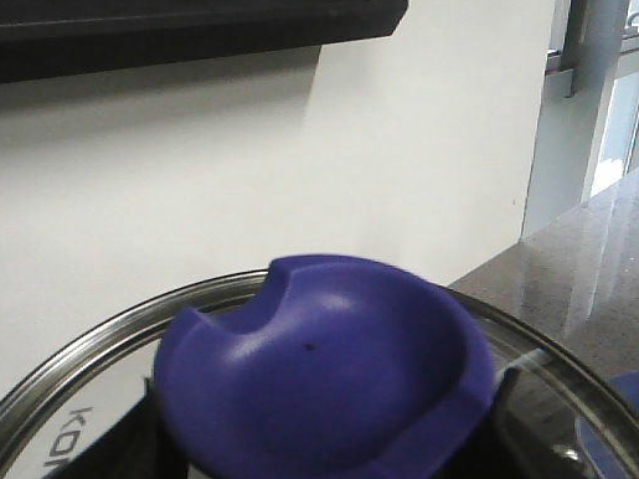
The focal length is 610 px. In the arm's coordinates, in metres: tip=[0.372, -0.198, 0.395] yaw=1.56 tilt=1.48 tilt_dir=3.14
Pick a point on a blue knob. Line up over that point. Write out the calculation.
Blue knob: at (329, 392)
Going straight down, the gripper lands at: (321, 427)
Error right in the image ~ 0.002 m
Error up in the image ~ 0.007 m
Image right, in the arm's axes = (cos(yaw), sin(yaw)) = (cos(1.56), sin(1.56)) = (0.011, 1.000)
Image up, in the arm's axes = (-sin(yaw), cos(yaw)) = (-1.000, 0.011)
Move = error right * image right + error up * image up = 0.002 * (0.011, 1.000) + 0.007 * (-1.000, 0.011) = (-0.007, 0.002) m
New position = tip + move = (0.372, -0.198) + (-0.007, 0.002) = (0.365, -0.196) m
Distance to move = sqrt((-0.007)**2 + 0.002**2) = 0.007 m
Lined up before the move (within 0.02 m)? 0.007 < 0.02, so yes
